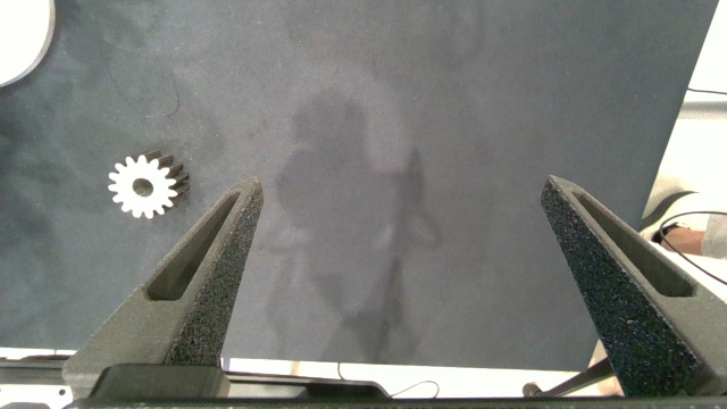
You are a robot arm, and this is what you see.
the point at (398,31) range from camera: 30.2 cm.
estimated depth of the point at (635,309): 7.9 cm.
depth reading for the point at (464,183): 34.5 cm.
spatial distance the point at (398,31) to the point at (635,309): 27.9 cm.
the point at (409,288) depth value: 37.0 cm.
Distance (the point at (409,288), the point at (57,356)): 37.3 cm.
